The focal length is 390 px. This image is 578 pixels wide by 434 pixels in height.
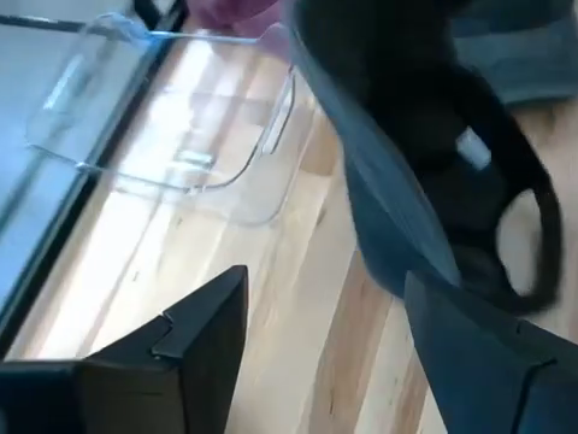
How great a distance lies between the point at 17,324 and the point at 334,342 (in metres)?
0.344

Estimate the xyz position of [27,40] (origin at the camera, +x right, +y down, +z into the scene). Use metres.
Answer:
(-1.390, -0.936, 2.100)

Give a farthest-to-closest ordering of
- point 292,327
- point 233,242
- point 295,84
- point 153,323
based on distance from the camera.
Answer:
1. point 295,84
2. point 233,242
3. point 292,327
4. point 153,323

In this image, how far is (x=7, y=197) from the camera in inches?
67.02

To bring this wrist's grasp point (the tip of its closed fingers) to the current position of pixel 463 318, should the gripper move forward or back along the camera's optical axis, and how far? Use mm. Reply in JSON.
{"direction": "back", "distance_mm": 34}

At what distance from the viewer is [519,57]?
344 millimetres

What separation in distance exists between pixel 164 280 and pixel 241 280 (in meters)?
0.329

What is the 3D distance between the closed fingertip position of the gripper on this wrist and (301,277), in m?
0.256

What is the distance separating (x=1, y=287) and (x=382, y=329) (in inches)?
67.03

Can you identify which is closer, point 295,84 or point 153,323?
point 153,323

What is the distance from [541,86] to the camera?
0.339m

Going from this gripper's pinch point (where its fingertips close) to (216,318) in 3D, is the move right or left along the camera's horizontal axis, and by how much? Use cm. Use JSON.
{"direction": "left", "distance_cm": 2.8}

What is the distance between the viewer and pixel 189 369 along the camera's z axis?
6.4 centimetres

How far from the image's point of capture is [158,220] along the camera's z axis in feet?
1.418

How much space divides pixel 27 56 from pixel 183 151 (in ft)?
7.049

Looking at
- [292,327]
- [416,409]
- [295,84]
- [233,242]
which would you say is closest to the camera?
[416,409]

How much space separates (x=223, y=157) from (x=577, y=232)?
34.7 cm

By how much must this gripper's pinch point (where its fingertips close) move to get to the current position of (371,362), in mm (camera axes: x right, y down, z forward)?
(55, 100, 210)

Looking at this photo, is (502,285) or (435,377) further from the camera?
(502,285)

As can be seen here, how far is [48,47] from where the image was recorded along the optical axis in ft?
6.654

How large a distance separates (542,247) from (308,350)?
21.5 cm

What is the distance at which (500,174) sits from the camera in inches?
12.47

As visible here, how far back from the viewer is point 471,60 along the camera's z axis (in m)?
0.359

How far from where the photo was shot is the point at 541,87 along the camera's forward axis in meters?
0.339

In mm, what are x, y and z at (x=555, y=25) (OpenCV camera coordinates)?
(244, -175, 347)

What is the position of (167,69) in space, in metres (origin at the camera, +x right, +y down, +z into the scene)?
(-0.160, -0.195, 0.520)

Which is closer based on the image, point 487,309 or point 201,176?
point 487,309
